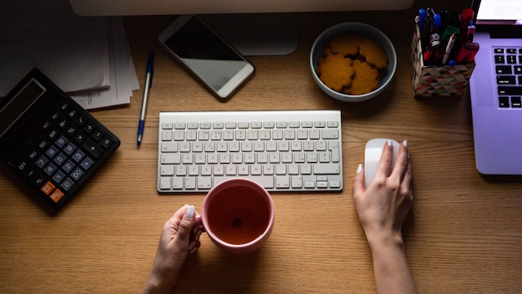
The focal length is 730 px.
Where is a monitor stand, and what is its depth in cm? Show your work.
Pixel: (257, 32)
Endpoints: (199, 17), (298, 38)
Apparent size = sqrt((298 - 199)**2 + (38 - 17)**2) = 101 px
True size ~ 15.4 cm
Depth = focal length * true size / apparent size = 730 * 15.4 / 101 = 111.3 cm
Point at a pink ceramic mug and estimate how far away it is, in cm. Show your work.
Pixel: (238, 215)
Endpoints: (219, 183), (257, 248)
Apparent size = sqrt((257 - 219)**2 + (248 - 183)**2) = 75 px
True size ~ 10.1 cm
Depth = focal length * true size / apparent size = 730 * 10.1 / 75 = 98.3 cm
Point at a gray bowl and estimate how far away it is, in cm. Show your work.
Pixel: (364, 33)
Endpoints: (311, 50), (396, 65)
Apparent size = sqrt((396 - 311)**2 + (65 - 50)**2) = 86 px
True size ~ 12.8 cm
Depth = focal length * true size / apparent size = 730 * 12.8 / 86 = 108.7 cm
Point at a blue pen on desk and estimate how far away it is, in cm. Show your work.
Pixel: (145, 95)
Endpoints: (138, 146), (152, 50)
Apparent size = sqrt((152 - 138)**2 + (146 - 50)**2) = 97 px
True size ~ 14.5 cm
Depth = focal length * true size / apparent size = 730 * 14.5 / 97 = 109.1 cm
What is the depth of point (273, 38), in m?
1.11
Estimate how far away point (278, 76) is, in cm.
109.1
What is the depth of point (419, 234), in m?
1.02
